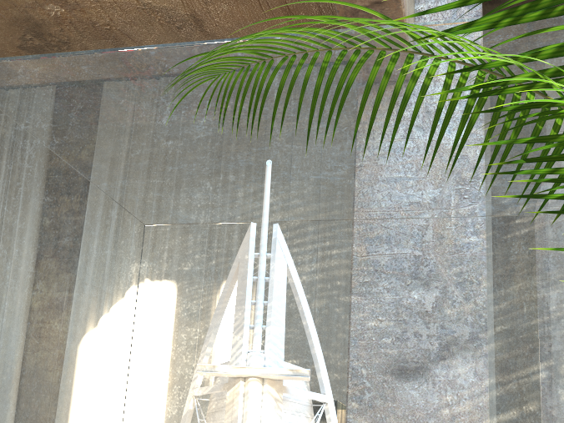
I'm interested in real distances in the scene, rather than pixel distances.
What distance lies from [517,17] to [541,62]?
62.8 meters

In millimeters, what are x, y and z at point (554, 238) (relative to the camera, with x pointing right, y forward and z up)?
(17671, 47175, -1745)

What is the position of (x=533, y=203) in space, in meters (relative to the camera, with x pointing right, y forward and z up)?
(19.65, 57.08, 0.56)

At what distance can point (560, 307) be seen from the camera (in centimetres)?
4745

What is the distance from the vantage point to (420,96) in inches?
21.0

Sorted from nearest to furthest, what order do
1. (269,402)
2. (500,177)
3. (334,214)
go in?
(269,402), (500,177), (334,214)

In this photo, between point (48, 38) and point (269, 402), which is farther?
point (269, 402)

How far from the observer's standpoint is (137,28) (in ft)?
16.3

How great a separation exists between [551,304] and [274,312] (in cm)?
2033

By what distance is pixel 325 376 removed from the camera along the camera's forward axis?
3622cm

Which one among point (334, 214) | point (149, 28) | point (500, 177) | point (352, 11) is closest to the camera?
point (352, 11)

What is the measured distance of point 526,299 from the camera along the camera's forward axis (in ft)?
187

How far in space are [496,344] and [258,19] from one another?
59045mm

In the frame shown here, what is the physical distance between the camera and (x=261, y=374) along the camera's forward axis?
119ft

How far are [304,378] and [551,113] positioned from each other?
37.2 metres

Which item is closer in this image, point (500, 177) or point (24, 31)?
point (24, 31)

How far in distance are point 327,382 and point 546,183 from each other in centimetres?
2166

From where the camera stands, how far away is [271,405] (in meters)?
36.1

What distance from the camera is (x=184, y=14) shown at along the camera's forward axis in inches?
188

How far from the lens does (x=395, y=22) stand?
1.37 feet

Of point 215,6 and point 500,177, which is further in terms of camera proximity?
point 500,177

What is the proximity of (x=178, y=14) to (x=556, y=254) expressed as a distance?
47845 millimetres

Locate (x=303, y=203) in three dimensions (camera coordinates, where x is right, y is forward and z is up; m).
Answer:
(1.90, 65.16, 0.68)
